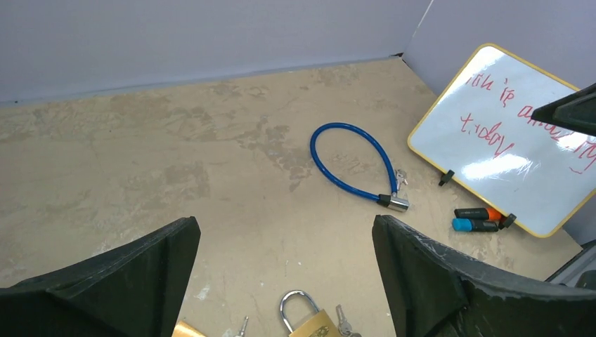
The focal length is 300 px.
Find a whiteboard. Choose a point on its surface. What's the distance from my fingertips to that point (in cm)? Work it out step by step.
Where the fingertips would meet: at (286, 222), depth ≈ 14.8 cm
Whiteboard: at (505, 140), depth ≈ 63.5 cm
Forward = object depth − fingertip depth = 63.5 − 14.8 = 48.7 cm
Right of the fingertips ≈ 43.9 cm
Down from the fingertips ≈ -9.2 cm
Straight-line distance = √(forward² + right² + down²) = √(48.7² + 43.9² + (-9.2)²) = 66.2 cm
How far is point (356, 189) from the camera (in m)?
0.607
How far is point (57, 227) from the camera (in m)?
0.448
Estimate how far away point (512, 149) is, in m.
0.631
